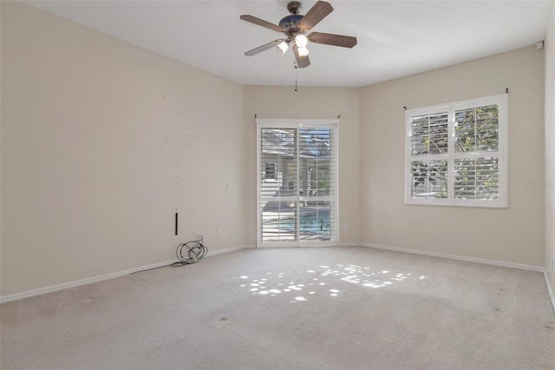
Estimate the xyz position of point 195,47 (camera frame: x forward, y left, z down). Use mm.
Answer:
(4027, 1071, -1797)

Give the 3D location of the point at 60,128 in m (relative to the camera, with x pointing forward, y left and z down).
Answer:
(3.29, 2.32, -0.61)

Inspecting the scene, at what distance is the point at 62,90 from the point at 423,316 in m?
4.20

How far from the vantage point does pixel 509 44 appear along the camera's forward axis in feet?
13.0

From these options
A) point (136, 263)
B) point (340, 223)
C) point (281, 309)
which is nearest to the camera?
point (281, 309)

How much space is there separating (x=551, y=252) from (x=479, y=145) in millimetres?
1778

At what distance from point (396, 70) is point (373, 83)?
0.64 metres

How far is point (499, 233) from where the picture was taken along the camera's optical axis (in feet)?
13.9

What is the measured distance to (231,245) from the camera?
17.5ft

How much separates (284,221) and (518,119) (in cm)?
371

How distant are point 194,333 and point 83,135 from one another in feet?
8.43

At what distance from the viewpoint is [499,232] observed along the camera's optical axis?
13.9ft

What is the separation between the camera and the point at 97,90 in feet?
11.8

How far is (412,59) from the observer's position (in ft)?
14.5

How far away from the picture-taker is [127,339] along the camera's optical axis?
225 centimetres

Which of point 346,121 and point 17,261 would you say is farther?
point 346,121

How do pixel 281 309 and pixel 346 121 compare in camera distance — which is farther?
pixel 346 121

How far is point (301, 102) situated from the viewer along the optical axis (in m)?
5.55

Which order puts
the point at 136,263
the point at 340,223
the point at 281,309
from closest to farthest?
1. the point at 281,309
2. the point at 136,263
3. the point at 340,223

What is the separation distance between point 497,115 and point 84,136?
209 inches

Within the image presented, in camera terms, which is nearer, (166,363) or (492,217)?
(166,363)

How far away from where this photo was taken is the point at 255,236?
553cm

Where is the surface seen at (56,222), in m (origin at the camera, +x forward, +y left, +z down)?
(3.27, 2.34, 0.40)
